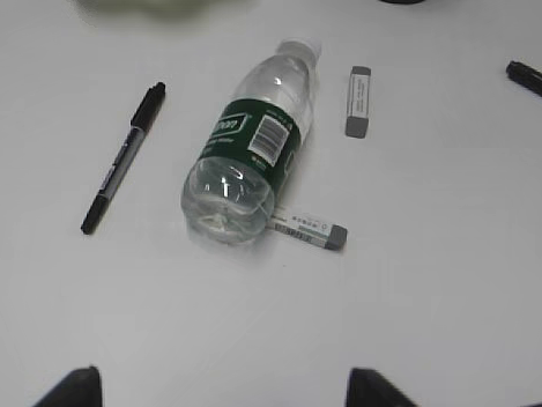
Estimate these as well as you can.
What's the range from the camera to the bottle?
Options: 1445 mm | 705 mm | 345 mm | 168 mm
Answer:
345 mm
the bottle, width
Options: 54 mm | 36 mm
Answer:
54 mm
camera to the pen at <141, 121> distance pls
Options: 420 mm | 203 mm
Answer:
420 mm
